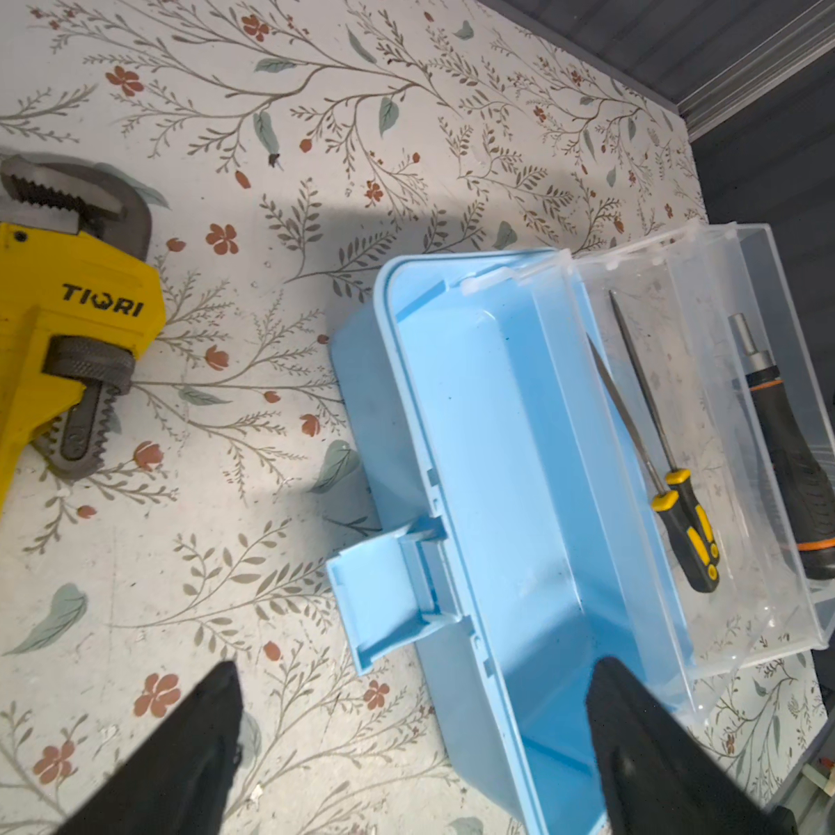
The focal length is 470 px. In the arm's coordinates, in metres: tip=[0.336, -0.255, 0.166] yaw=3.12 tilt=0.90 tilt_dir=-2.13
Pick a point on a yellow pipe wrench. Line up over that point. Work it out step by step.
Yellow pipe wrench: at (69, 317)
Where the gripper would land: (231, 616)
Gap right in the picture ~ -0.077 m
Gap up in the picture ~ 0.108 m
Picture right, in the arm's axes = (cos(yaw), sin(yaw)) = (cos(3.12), sin(3.12)) = (-1.000, 0.022)
Picture up, in the arm's axes = (-sin(yaw), cos(yaw)) = (-0.022, -1.000)
Move = gap right * picture right + gap up * picture up = -0.077 * (-1.000, 0.022) + 0.108 * (-0.022, -1.000) = (0.075, -0.110) m
New position = tip + move = (0.336, -0.255) + (0.075, -0.110) = (0.411, -0.365) m
Length of the move = sqrt(0.075**2 + (-0.110)**2) = 0.133 m
Lined up before the move (within 0.02 m)? 0.133 >= 0.02, so no
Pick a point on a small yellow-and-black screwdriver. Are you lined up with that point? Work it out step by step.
Small yellow-and-black screwdriver: at (681, 526)
Where the gripper would land: (231, 616)
Gap right in the picture ~ 0.233 m
Gap up in the picture ~ 0.039 m
Picture right, in the arm's axes = (cos(yaw), sin(yaw)) = (cos(3.12), sin(3.12)) = (-1.000, 0.022)
Picture up, in the arm's axes = (-sin(yaw), cos(yaw)) = (-0.022, -1.000)
Move = gap right * picture right + gap up * picture up = 0.233 * (-1.000, 0.022) + 0.039 * (-0.022, -1.000) = (-0.234, -0.034) m
New position = tip + move = (0.336, -0.255) + (-0.234, -0.034) = (0.102, -0.289) m
Length of the move = sqrt((-0.234)**2 + (-0.034)**2) = 0.236 m
Lined up (within 0.02 m)? 0.236 >= 0.02, so no
